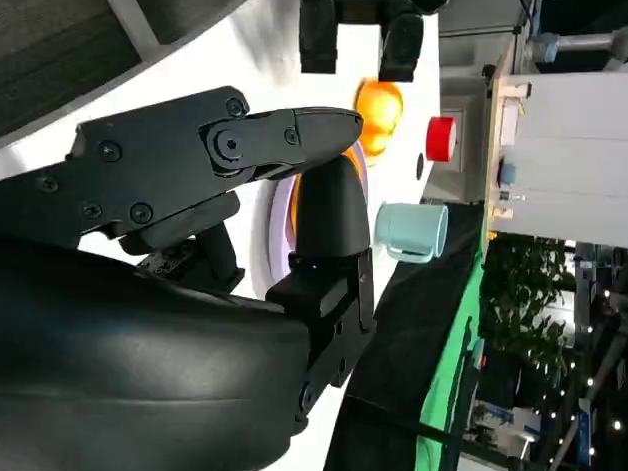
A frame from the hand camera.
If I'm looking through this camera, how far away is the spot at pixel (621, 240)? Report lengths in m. It's roughly 2.247m from the lens.
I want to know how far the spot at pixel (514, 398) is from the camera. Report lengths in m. Estimated at 3.210m.
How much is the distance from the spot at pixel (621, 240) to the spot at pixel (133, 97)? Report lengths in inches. Close to 109.4in.
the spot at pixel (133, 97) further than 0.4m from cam no
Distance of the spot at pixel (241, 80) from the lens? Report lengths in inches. That's 11.1in.
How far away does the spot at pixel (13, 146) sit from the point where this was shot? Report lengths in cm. The spot at pixel (13, 146) sits about 15.6cm away.
